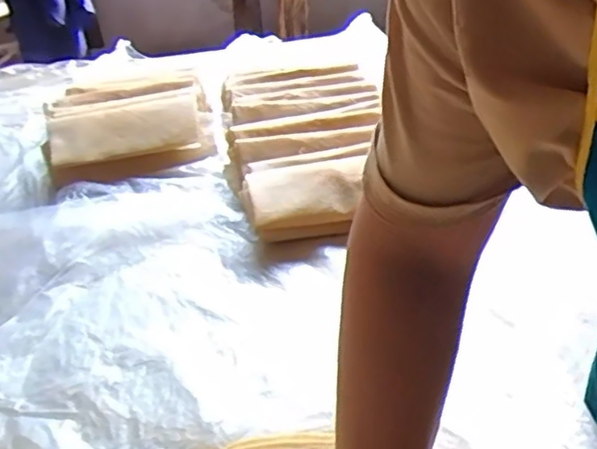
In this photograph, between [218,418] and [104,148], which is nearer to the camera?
[218,418]

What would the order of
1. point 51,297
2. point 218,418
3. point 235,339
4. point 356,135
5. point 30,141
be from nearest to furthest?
point 218,418 < point 235,339 < point 51,297 < point 356,135 < point 30,141

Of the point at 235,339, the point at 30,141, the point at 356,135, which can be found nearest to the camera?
the point at 235,339

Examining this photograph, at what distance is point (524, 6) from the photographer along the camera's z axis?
24.7cm

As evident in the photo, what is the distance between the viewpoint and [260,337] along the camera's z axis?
0.694 meters

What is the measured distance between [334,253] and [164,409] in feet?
0.950

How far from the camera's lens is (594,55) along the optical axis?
242mm

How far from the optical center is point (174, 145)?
1.016 meters

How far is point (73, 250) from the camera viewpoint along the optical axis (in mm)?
828

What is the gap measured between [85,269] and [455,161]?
615 millimetres

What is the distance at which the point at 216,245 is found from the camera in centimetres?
84.0

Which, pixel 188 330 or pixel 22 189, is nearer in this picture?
pixel 188 330

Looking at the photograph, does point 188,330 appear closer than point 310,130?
Yes

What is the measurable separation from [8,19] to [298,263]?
217.6 cm

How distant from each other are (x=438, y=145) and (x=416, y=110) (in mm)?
21

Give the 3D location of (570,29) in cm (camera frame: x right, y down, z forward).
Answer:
(10.8, -7.7, 24.5)

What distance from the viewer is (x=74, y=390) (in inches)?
25.52

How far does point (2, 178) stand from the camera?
1.058 metres

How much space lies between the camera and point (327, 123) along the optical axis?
3.262 feet

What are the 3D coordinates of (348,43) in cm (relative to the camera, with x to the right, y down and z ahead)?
(12.1, -43.6, 148.7)

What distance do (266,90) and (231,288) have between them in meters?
0.487

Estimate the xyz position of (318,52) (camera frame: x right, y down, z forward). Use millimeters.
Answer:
(46, -402, 1444)

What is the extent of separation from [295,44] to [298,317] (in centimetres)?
88.6
